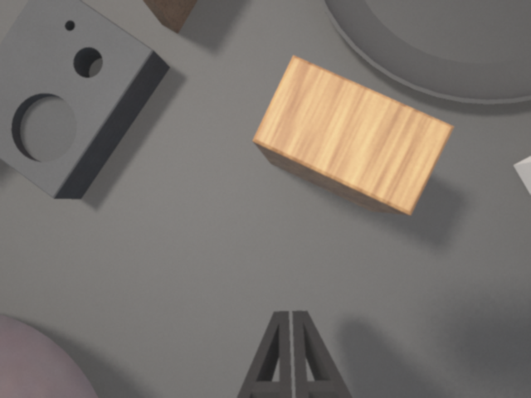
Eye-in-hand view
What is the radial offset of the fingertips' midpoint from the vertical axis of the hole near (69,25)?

5.3in

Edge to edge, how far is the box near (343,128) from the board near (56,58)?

2.2in

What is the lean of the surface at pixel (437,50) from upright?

90 deg

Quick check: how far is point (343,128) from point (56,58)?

4.7in

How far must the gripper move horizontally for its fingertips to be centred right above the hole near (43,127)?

4.5in

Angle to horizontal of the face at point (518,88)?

24 deg

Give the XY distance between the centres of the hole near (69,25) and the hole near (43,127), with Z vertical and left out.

1.6in

